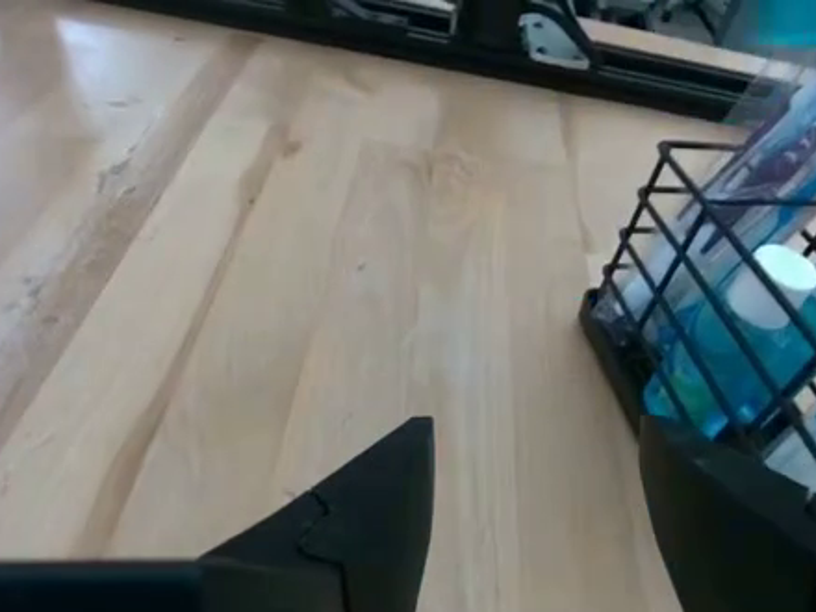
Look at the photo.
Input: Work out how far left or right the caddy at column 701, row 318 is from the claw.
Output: Right 7.3 centimeters.
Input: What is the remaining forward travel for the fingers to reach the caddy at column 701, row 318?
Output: 11.8 centimeters.
